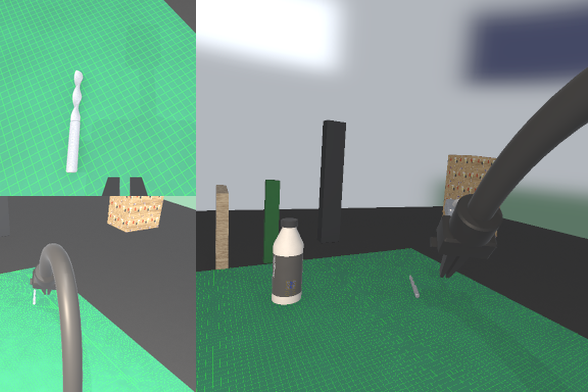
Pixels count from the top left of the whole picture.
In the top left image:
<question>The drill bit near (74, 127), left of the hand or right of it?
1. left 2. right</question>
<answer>1.</answer>
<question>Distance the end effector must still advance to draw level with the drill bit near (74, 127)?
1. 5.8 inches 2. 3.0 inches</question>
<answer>2.</answer>
